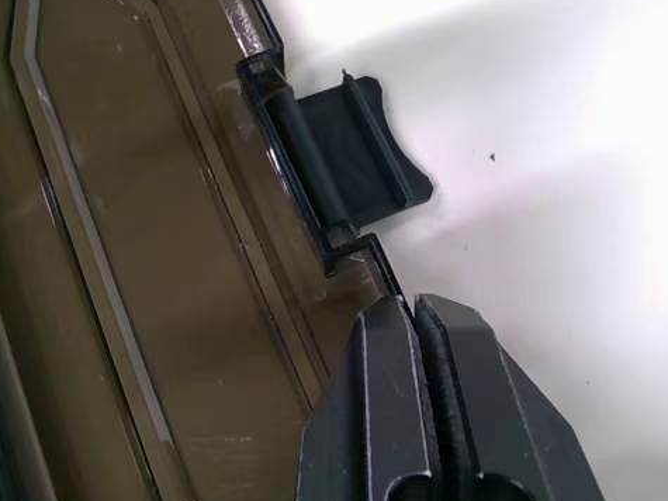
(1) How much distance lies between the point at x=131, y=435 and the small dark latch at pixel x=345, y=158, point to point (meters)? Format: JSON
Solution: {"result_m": 0.071}
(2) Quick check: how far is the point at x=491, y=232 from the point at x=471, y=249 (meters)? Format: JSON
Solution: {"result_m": 0.006}
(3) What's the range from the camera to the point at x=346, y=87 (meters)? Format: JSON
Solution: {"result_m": 0.128}
